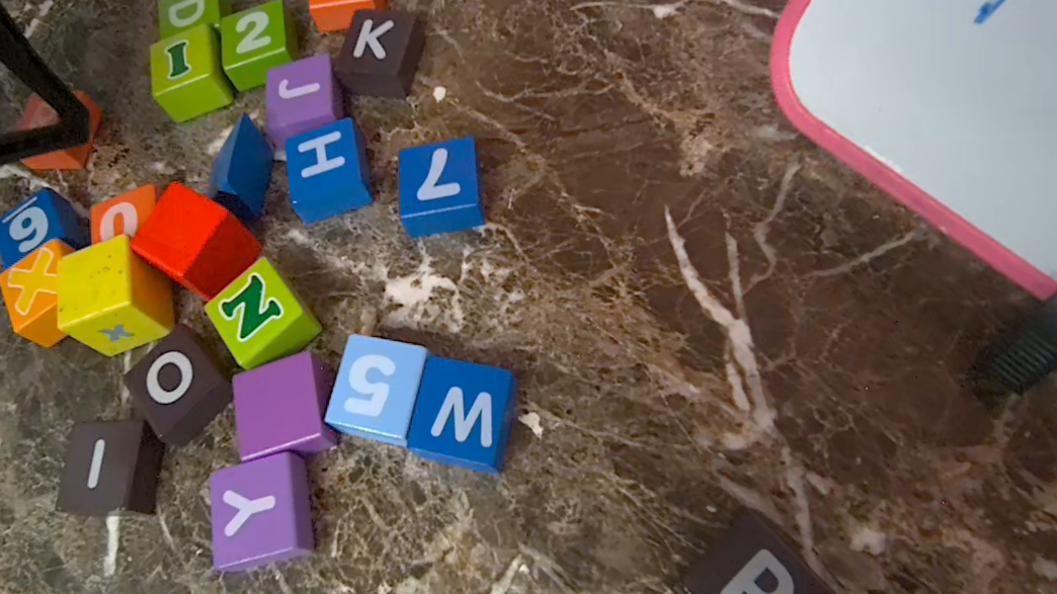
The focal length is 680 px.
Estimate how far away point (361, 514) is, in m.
0.23
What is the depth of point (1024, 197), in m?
0.18
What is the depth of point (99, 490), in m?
0.24
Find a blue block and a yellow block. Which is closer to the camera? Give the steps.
Blue block: at (465, 405), depth ≈ 21.9 cm
Yellow block: at (113, 295), depth ≈ 24.6 cm
Depths: 21.9 < 24.6
Closer to the camera: blue block
